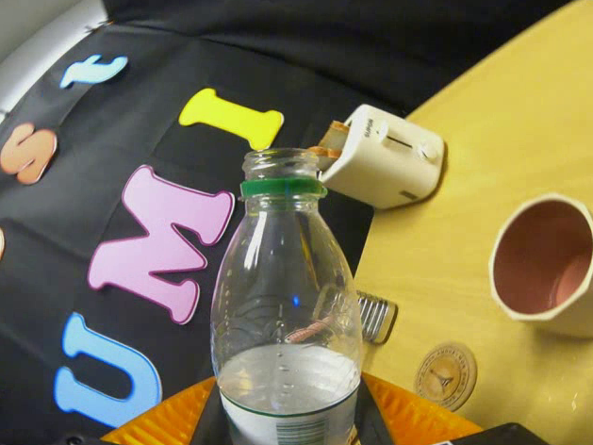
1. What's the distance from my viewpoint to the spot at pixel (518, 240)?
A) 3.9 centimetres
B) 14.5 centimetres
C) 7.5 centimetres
B
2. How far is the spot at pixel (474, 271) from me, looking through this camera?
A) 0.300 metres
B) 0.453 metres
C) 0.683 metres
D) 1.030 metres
A
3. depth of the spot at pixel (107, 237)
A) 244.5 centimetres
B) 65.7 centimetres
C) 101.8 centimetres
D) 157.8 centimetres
B
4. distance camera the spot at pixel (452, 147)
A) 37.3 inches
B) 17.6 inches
B
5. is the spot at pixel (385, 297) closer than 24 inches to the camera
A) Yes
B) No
A
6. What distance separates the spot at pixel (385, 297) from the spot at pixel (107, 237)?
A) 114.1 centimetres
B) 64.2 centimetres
B
